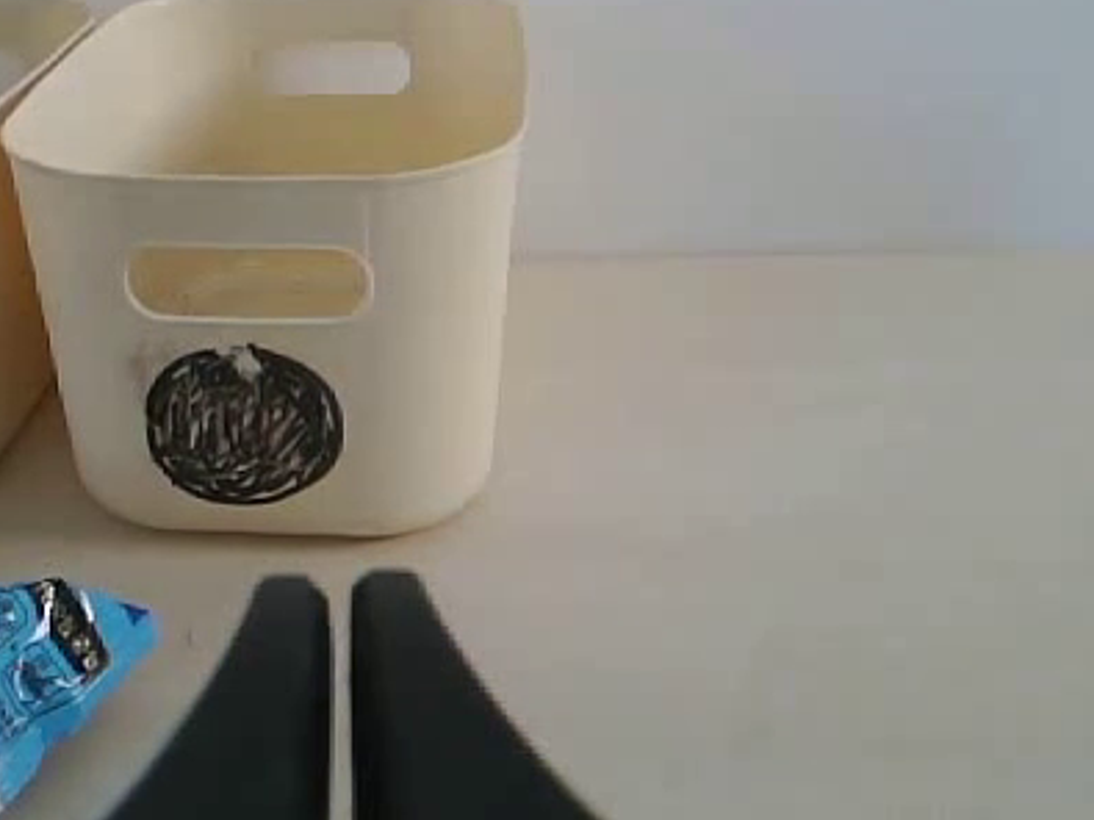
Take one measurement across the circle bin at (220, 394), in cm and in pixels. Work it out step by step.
True size ≈ 15.6 cm
Edge pixels: (34, 261), (508, 261)
Size in the image = 508 − 34 = 474 px
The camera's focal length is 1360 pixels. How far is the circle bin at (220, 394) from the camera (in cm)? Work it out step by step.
Depth = focal length × true size / size in the image = 1360 × 15.6 / 474 = 44.8 cm
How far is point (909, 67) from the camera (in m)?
0.641
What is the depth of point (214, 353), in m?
0.448
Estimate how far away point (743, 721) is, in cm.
40.4
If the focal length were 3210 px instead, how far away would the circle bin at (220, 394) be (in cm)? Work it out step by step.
Depth = focal length × true size / size in the image = 3210 × 15.6 / 474 = 105.6 cm
